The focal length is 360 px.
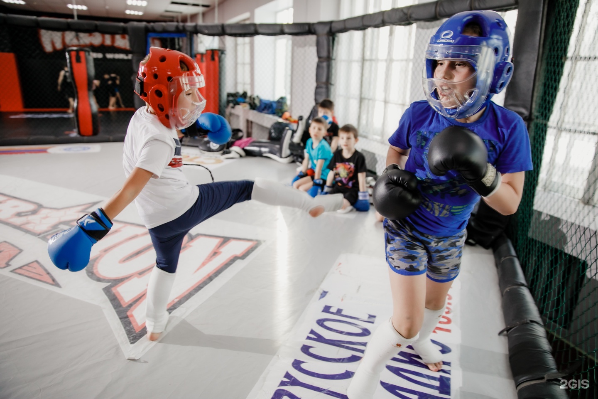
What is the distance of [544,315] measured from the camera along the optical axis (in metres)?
2.24

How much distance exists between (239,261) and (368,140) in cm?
320

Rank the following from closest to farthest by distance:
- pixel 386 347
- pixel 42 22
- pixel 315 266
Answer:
pixel 386 347, pixel 315 266, pixel 42 22

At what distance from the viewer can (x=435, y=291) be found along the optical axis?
134cm

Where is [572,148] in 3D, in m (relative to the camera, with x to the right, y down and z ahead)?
(1.95, -0.36, 2.58)

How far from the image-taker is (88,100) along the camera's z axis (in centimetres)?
517

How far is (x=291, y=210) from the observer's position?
3262mm

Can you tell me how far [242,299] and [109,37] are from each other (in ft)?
44.6

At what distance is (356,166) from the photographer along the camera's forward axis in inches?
133

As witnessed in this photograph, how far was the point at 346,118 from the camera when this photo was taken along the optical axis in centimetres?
559

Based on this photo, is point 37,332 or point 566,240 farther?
point 566,240

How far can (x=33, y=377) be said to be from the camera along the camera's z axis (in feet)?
4.55

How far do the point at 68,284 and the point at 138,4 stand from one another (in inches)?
461

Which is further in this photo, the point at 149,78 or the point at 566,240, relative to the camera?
the point at 566,240

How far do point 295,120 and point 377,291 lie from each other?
168 inches

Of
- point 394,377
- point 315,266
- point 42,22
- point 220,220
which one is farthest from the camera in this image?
point 42,22

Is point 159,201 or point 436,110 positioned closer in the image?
point 436,110

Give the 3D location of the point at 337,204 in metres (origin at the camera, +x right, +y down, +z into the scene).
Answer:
(0.20, 0.03, 1.91)

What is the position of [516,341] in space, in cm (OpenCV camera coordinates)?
(98, 64, 163)

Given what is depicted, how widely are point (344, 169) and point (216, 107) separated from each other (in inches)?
154

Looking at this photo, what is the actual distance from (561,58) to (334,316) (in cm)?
221

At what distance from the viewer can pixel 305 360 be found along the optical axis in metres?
1.53

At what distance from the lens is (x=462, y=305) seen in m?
1.99
